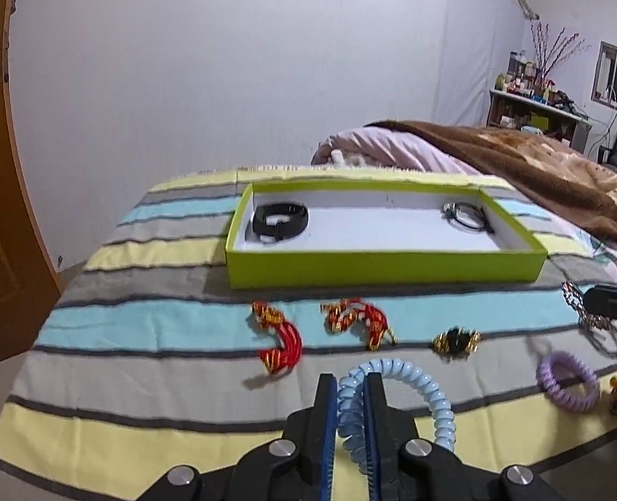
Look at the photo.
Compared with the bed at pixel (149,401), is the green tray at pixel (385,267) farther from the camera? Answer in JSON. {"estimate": true}
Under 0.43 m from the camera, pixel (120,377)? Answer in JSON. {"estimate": true}
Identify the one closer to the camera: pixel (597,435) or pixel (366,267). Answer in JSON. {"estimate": "pixel (597,435)"}
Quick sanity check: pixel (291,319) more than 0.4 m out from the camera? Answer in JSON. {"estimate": false}
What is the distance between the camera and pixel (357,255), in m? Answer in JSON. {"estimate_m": 0.236}
